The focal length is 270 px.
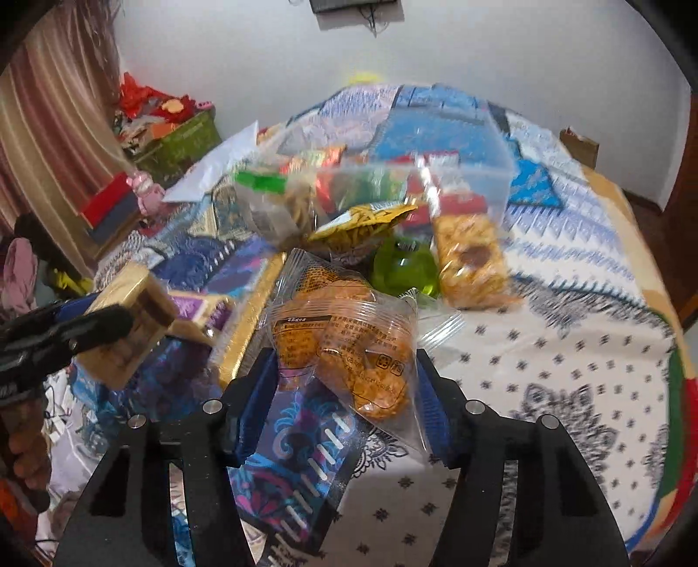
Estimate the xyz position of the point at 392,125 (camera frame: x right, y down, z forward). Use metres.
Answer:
(0.085, -0.274, 0.385)

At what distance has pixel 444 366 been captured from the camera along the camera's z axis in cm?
14.4

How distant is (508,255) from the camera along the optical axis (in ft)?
0.627

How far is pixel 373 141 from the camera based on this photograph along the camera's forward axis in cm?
37.2

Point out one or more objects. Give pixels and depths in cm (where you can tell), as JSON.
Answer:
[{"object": "long gold-edged pack", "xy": [253, 323], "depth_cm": 15.8}, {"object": "yellow packet", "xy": [362, 223], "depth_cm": 15.7}, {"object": "wrapped flaky bar", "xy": [471, 262], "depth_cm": 15.5}, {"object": "clear plastic box", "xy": [463, 175]}, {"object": "green-topped bag", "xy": [279, 205], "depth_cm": 16.7}]

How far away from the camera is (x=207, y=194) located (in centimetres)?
40.6

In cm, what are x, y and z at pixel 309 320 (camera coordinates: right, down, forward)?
(-1.4, 1.4, 11.7)

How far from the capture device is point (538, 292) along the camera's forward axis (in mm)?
154

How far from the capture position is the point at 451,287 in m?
0.154

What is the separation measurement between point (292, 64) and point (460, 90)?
34.09 inches

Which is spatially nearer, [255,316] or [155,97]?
[255,316]

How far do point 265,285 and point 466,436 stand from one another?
15.1cm

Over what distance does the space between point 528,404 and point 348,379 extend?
10.2 centimetres

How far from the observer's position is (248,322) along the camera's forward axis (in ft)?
0.521

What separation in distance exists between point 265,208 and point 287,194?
1.8 cm

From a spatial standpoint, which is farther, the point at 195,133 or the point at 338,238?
the point at 195,133

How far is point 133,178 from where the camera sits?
2.488 ft

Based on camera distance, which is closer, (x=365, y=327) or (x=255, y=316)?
(x=365, y=327)
